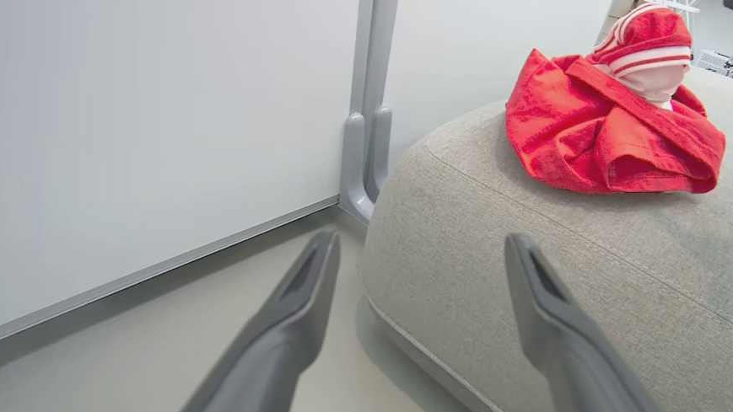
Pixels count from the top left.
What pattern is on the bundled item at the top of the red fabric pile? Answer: Red and white stripes
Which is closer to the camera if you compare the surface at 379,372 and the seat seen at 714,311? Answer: The seat seen at 714,311
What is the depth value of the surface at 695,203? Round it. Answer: 34 centimeters
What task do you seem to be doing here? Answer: Picking up or tidying clothes
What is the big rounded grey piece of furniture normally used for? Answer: Sitting on
